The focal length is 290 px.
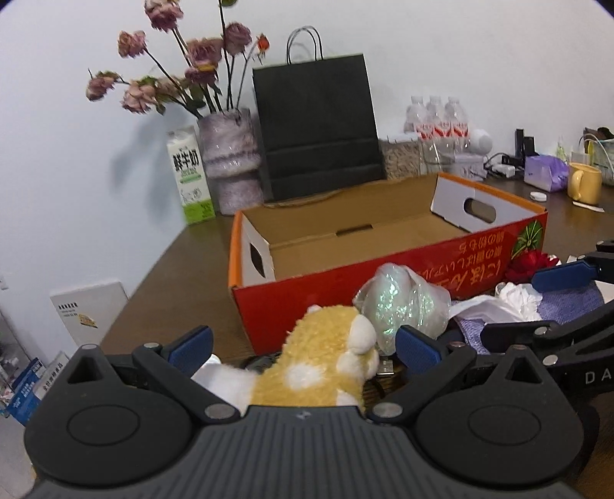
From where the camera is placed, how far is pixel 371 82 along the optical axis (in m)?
0.638

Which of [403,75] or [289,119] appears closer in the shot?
[289,119]

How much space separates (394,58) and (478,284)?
67.4 centimetres

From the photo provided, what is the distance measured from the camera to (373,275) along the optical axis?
8.02 inches

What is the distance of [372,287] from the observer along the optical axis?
0.612ft

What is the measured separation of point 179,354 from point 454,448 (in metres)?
0.105

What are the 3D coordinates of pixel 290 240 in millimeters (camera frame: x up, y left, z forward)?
(25, 22, 426)

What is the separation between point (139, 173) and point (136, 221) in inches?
5.68

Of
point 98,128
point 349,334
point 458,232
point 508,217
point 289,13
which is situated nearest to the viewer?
point 349,334

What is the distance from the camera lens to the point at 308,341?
155 mm

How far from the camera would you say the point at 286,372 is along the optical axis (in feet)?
0.449

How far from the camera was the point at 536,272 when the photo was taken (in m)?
0.177

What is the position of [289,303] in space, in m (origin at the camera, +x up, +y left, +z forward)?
(-0.033, 0.011, 0.202)

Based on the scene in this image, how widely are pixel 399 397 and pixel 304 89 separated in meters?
0.628

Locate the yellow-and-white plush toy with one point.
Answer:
(326,365)

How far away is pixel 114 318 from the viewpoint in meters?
0.866

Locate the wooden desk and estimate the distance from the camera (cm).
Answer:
(184, 284), 37.7 cm

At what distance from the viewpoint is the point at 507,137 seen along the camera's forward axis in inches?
27.89

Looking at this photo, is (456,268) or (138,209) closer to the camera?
(456,268)
